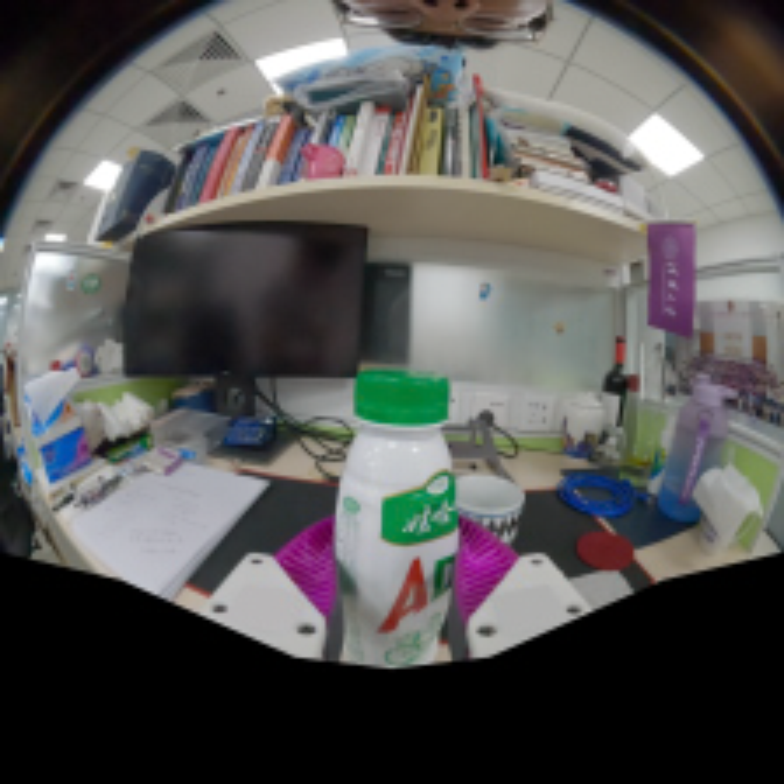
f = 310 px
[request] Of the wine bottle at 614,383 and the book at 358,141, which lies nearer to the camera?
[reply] The book is closer.
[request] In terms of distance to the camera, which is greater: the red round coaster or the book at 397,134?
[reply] The book is further away.
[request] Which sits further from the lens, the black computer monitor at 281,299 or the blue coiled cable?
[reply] The black computer monitor, I'd say.
